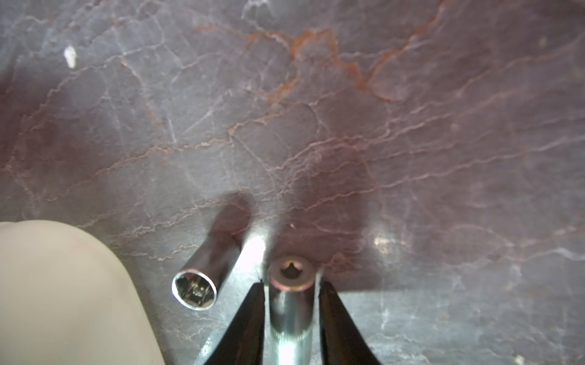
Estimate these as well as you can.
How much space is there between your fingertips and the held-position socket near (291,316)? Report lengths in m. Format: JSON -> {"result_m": 0.013}
